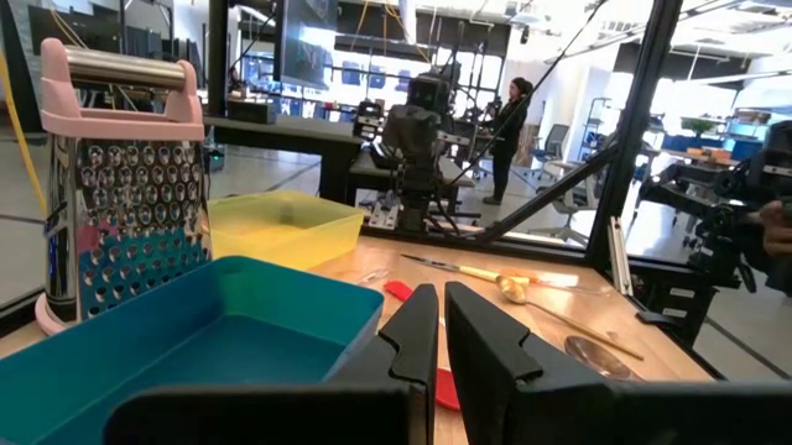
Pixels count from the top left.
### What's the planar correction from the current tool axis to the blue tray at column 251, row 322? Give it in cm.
left 17.2, down 19.1

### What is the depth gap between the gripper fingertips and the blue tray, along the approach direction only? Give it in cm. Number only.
27.7

